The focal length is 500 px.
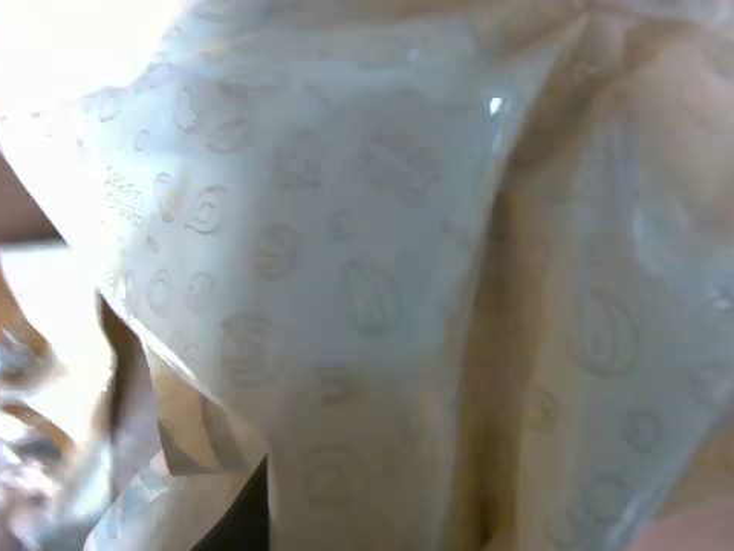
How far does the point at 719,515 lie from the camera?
0.250m

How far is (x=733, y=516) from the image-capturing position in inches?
9.87

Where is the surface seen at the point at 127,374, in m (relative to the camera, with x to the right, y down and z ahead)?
(-0.117, 0.048, 0.237)

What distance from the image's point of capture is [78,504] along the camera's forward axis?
0.730ft

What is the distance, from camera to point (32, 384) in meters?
0.201

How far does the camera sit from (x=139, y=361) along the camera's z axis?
238mm

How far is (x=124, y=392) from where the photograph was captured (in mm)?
236

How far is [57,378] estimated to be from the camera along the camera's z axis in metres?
0.201

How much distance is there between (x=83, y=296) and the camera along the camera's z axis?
0.192 metres

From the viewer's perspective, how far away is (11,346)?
21.9 cm
